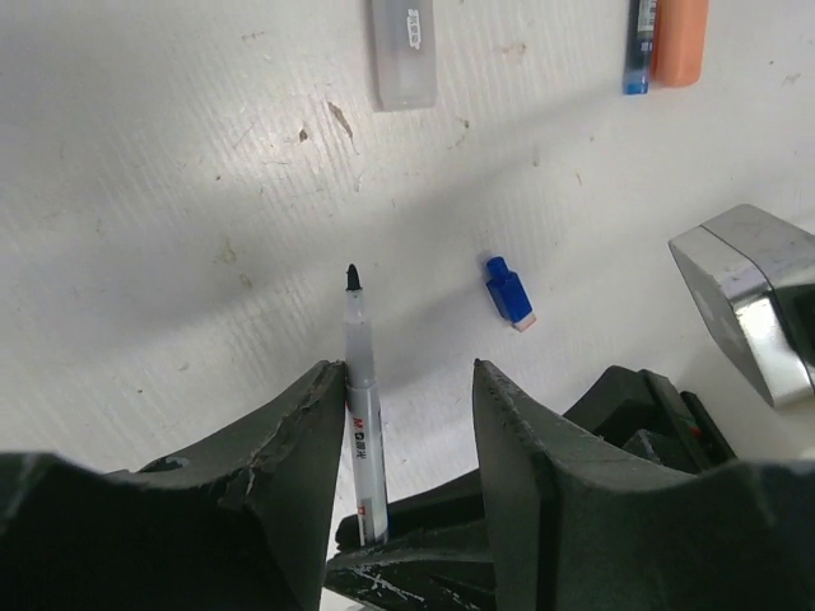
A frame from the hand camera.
The straight-line distance between the gripper tips and the blue cap at (x=504, y=285) is 10.4 centimeters.
The straight-line distance between the gripper tips and the blue pen at (x=634, y=85) is 19.7 centimeters.
The straight-line distance between the gripper tips and the black-tipped white pen at (x=363, y=393) is 1.5 centimeters.
